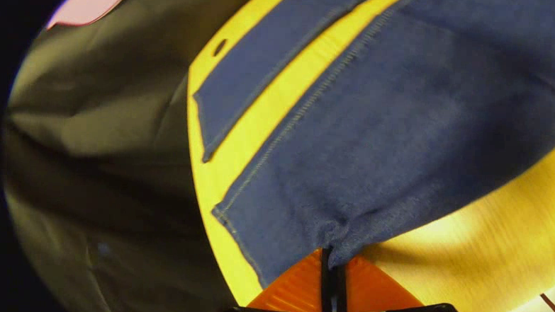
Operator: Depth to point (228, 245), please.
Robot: ~250 millimetres
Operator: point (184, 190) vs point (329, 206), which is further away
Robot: point (184, 190)
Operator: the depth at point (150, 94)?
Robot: ~568 millimetres
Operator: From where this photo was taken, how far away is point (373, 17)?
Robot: ~166 millimetres
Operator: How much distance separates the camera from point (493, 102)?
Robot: ~85 millimetres
